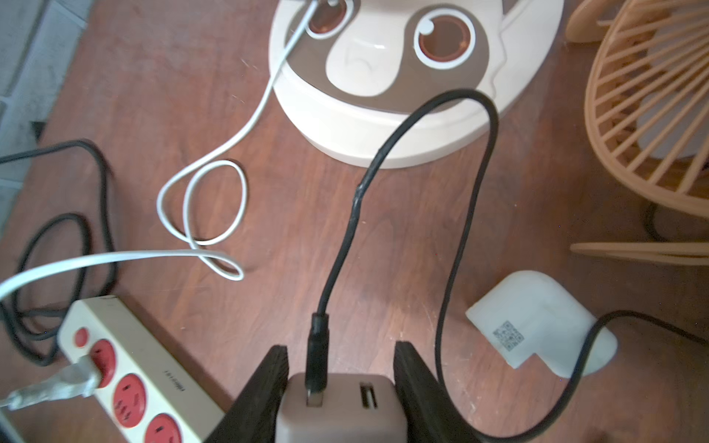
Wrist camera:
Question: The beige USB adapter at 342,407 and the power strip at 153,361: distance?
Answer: 0.233 metres

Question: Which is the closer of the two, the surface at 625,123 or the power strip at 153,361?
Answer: The surface at 625,123

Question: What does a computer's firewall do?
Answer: Filters network traffic to block unwanted connections.

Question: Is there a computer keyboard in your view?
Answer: No, there is no keyboard in view.

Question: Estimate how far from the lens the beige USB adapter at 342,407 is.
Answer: 0.072 metres

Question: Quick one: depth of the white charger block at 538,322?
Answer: 0.133 metres

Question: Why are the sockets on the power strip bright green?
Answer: They aren't green; they're red.

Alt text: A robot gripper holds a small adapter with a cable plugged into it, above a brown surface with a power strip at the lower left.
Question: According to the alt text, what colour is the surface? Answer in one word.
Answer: Brown

